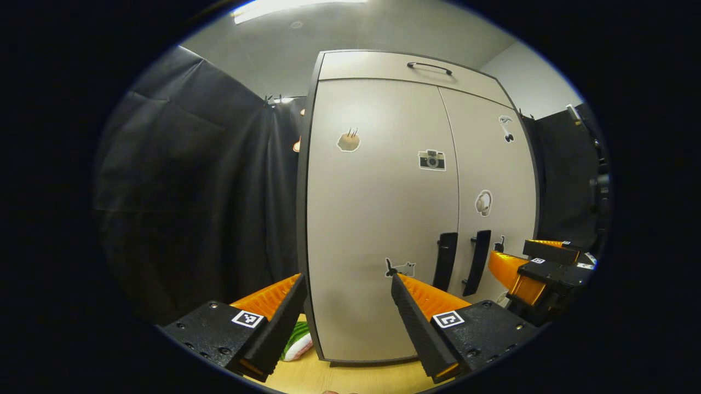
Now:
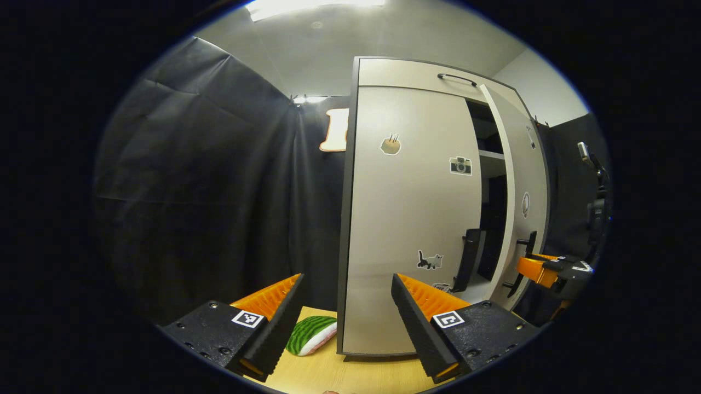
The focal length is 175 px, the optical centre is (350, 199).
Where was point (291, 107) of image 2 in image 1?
[265, 108]
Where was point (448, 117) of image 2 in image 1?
[417, 107]
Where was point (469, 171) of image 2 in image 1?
[442, 166]
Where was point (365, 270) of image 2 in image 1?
[326, 273]
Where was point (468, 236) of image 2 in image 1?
[443, 235]
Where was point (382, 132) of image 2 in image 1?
[340, 127]
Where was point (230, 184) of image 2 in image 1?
[203, 190]
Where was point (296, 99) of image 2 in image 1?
[270, 100]
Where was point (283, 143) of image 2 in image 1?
[256, 145]
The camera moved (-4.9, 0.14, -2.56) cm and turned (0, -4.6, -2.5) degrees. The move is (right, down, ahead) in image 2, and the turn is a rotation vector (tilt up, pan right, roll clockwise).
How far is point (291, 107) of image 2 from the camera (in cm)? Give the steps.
Match in image 1: (265, 108)
Lens distortion: too large to triangulate
Depth ≈ 85.4 cm
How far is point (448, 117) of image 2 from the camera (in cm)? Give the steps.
Match in image 1: (417, 107)
Lens distortion: too large to triangulate
Depth ≈ 28.8 cm
